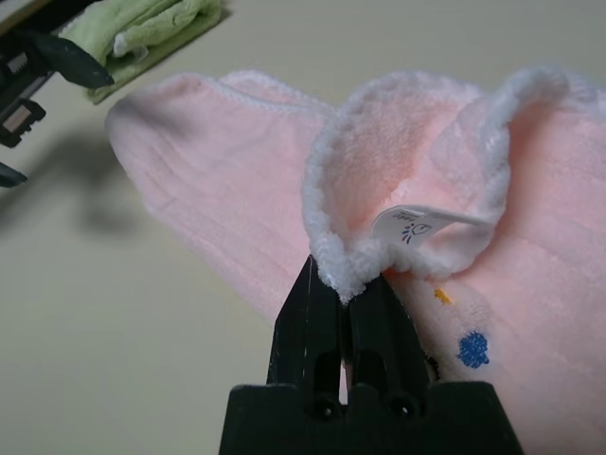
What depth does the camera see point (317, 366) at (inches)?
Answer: 3
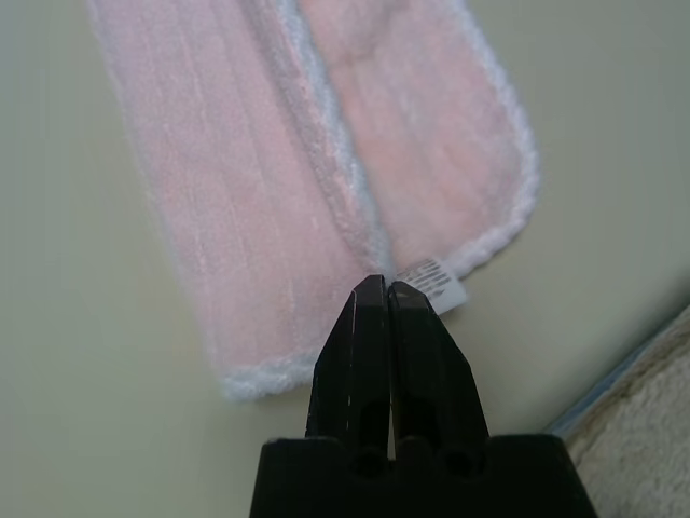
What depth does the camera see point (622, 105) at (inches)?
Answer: 8
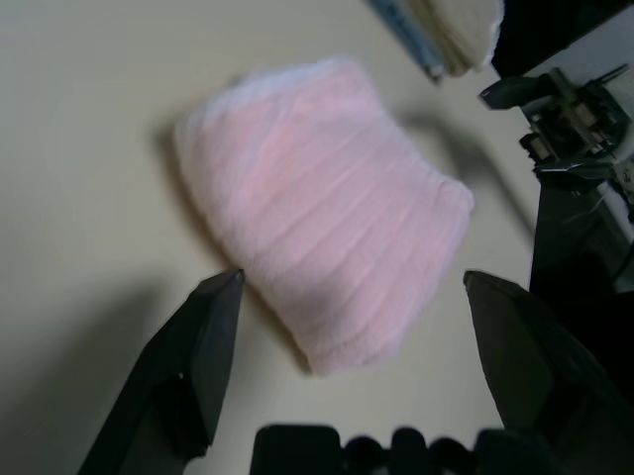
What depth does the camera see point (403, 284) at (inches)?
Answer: 8
